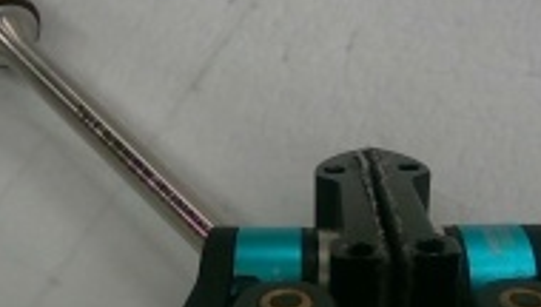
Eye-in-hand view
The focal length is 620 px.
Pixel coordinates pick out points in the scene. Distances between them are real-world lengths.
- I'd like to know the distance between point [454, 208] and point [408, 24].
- 4.3 cm
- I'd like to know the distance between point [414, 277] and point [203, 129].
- 6.6 cm
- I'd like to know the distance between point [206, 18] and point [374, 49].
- 3.8 cm
